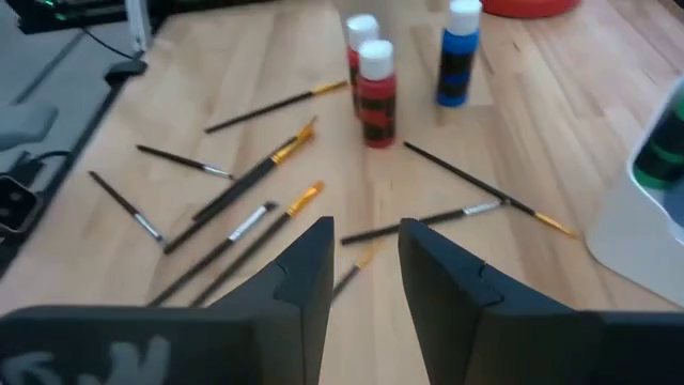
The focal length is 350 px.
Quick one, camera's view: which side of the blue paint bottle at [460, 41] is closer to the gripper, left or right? Left.
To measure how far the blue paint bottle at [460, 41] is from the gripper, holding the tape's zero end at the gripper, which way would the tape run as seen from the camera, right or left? Right.
